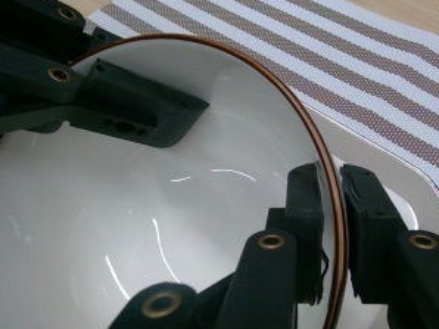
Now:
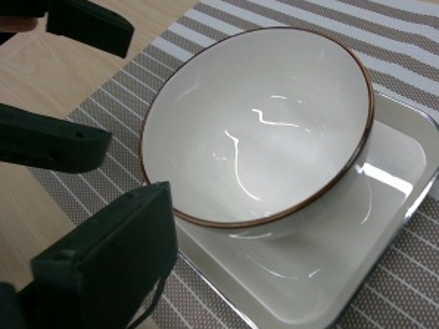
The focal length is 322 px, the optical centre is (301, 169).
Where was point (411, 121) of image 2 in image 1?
[403, 179]
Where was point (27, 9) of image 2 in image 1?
out of view
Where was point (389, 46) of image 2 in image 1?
[370, 74]
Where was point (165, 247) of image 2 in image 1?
on the gripper
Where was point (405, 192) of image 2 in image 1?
hidden
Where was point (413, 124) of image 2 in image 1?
[405, 182]
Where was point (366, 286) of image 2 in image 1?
out of view
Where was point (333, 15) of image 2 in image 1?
[303, 27]
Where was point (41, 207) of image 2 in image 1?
out of view
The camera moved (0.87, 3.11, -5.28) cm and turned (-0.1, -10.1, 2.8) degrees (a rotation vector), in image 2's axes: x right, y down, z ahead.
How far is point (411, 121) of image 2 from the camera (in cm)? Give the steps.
Same point in image 1: (403, 179)
Lens distortion: small
With the camera's turn undone = (403, 179) rotated by (0.1, 10.1, -2.8) degrees = (470, 172)
Shift in x = 470 - 411 = 59 px
Pixels from centre = 470 - 301 = 169 px
Depth = (focal length * move right - pixels from centre * move ahead) / shift = (322 * 0.87 - 169 * (-5.28)) / 59 = (280.14 - (-892.32)) / 59 = 1172.46 / 59 = 19.9 cm
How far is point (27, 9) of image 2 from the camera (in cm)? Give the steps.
Same point in image 1: out of view, so can't triangulate
Depth: about 16.3 cm
